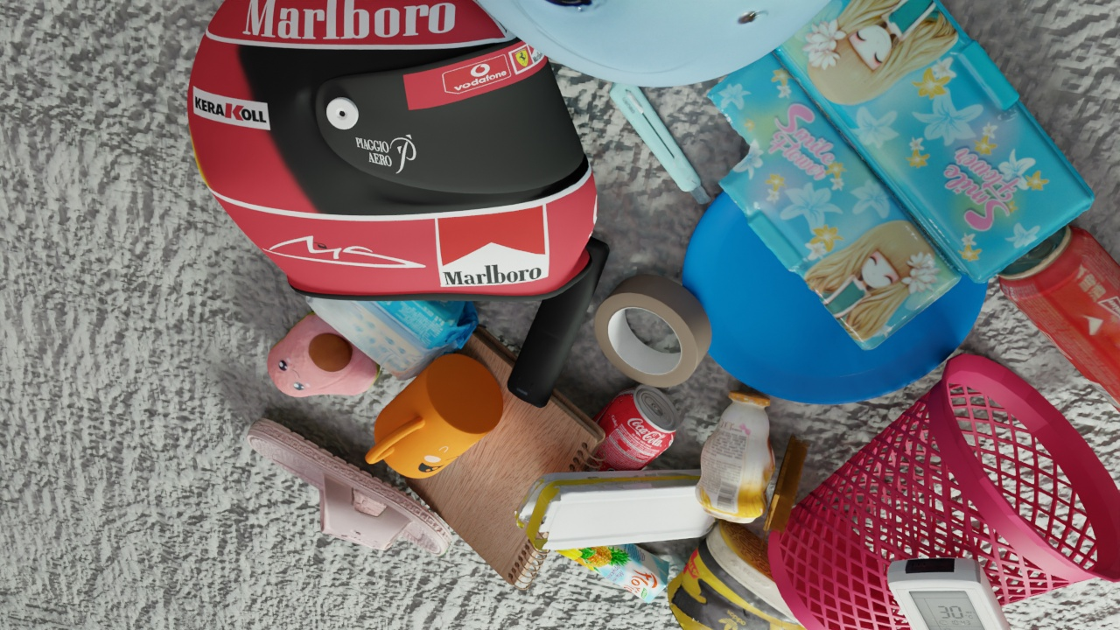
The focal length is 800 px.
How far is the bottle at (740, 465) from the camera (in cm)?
69.6
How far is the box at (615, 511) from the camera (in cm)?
70.9
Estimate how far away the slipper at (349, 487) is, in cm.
82.4
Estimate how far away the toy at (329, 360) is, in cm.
76.0
